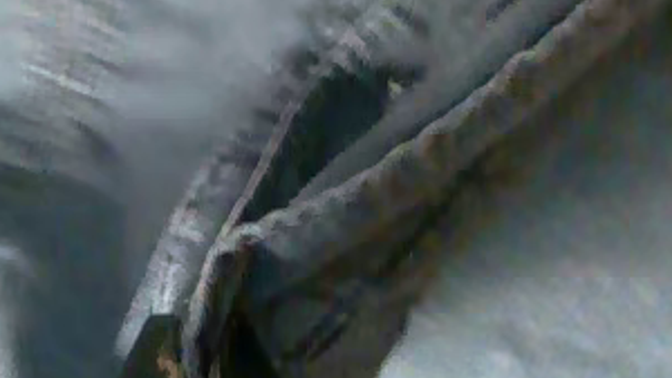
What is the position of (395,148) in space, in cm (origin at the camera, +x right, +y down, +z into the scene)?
(1.2, -0.9, 16.3)

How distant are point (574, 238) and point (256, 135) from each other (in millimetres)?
77

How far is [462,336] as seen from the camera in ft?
0.595

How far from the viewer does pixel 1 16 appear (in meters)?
0.219

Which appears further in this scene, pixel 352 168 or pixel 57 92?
pixel 57 92

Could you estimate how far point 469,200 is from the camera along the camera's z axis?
170 millimetres

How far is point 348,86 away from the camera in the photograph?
0.575 feet

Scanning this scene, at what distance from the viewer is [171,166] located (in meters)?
0.205

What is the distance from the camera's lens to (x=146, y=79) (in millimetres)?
198

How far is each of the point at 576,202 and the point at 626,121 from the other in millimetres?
19

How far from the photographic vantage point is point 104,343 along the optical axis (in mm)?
236

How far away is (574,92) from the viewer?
0.154 m

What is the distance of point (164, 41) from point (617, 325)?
12.6cm

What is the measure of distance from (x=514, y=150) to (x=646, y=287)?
1.44 inches

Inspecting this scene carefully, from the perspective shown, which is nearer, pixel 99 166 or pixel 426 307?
pixel 426 307

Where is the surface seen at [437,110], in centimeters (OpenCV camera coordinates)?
(2.1, -1.7, 16.0)

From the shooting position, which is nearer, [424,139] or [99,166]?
[424,139]

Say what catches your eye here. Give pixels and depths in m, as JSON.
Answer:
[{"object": "navy cloth", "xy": [558, 267], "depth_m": 0.168}]
